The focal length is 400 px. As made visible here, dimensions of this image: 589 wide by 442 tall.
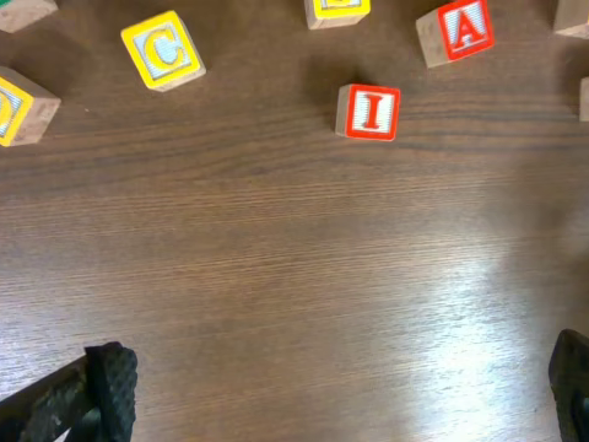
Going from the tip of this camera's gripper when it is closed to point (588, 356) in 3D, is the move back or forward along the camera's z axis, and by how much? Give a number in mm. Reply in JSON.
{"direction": "back", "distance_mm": 20}

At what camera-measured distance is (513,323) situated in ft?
1.018

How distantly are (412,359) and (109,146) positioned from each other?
264 mm

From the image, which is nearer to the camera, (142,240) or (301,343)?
(142,240)

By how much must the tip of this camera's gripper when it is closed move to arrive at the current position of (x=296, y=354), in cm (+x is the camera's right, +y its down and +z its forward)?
(-0.6, 6.5, 20.3)

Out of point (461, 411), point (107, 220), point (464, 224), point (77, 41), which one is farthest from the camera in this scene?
point (461, 411)

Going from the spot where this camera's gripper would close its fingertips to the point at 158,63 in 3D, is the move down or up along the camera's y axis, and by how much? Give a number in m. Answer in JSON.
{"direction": "up", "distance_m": 0.115}

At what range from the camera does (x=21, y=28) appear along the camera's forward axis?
23.0cm

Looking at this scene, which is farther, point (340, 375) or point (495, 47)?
point (340, 375)

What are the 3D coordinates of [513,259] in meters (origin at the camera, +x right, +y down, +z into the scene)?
(0.171, 0.030, 0.295)

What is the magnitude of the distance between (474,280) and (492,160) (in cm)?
9.3

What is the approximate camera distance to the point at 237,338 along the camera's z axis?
0.950ft

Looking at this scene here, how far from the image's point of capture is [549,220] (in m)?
0.289

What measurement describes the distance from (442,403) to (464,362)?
1.61 inches

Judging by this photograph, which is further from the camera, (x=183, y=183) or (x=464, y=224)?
(x=464, y=224)

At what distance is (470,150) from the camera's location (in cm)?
27.0

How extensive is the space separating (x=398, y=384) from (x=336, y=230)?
0.468 feet

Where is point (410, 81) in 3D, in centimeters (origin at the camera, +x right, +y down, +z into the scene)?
(7.6, -9.1, 25.4)

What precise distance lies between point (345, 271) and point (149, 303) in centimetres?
13.5

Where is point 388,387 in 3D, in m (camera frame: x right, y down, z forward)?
(0.076, 0.134, 0.314)

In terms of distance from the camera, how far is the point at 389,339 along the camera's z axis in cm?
30.3

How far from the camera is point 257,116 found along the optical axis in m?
0.252

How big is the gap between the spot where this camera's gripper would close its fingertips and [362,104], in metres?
0.168

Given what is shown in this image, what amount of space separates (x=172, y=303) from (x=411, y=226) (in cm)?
17.4

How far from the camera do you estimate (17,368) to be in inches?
11.01

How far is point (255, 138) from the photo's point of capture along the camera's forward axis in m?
0.255

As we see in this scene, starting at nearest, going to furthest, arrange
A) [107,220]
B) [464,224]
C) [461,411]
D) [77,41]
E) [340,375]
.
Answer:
[77,41] → [107,220] → [464,224] → [340,375] → [461,411]
